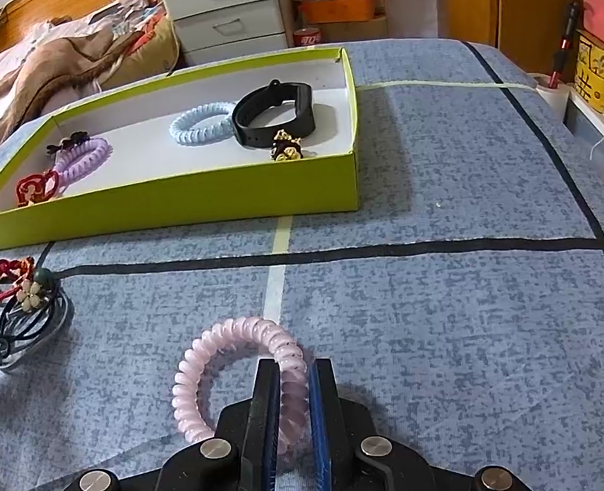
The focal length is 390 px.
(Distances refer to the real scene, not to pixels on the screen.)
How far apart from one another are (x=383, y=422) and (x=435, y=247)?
0.078 metres

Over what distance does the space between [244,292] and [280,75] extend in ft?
0.620

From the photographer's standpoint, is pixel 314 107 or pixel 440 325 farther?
pixel 314 107

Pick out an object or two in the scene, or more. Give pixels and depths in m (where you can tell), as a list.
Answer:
- small flower (30, 294): 0.163 m
- pink coil tie (230, 375)

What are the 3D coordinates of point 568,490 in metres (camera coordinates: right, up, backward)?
(0.085, -0.074, -0.082)

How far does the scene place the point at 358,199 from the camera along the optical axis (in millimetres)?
188

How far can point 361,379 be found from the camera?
12.5cm

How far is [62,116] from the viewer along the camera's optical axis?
0.303 metres

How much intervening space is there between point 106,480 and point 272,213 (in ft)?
0.471

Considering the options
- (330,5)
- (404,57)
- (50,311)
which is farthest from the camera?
(330,5)

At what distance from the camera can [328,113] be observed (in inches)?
9.91

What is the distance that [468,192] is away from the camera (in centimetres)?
17.9

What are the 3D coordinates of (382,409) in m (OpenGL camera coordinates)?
(0.026, -0.053, -0.117)

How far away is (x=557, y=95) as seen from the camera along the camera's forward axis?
2.562 ft

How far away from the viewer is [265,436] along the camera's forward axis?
8.0 cm

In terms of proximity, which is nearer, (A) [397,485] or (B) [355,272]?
(A) [397,485]

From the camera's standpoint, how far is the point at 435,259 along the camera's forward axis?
154 millimetres

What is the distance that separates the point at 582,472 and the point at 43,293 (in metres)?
0.243
